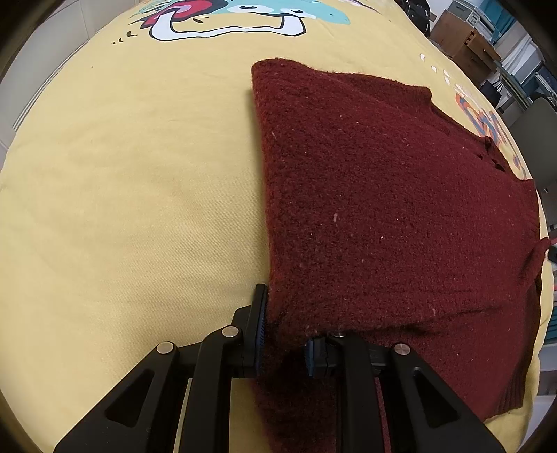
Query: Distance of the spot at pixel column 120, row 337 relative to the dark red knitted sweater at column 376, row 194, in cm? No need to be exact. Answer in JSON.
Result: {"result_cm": 17}
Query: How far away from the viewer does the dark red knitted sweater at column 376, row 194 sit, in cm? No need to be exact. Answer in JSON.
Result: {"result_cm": 11}
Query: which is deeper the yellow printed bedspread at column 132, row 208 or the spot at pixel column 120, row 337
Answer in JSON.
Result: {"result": "yellow printed bedspread at column 132, row 208"}
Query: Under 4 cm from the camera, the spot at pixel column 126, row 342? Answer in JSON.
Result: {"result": false}
